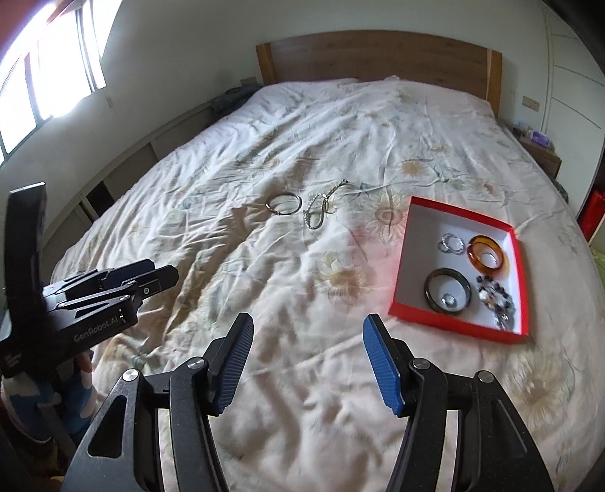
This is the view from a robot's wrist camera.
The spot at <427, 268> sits 12.3 in from the camera.
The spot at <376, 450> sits 6.8 in from the camera.
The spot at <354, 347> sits 10.4 in from the camera.
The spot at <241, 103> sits 60.4 in from the camera.
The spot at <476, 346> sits 8.8 in from the camera.
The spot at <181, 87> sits 49.8 in from the camera.
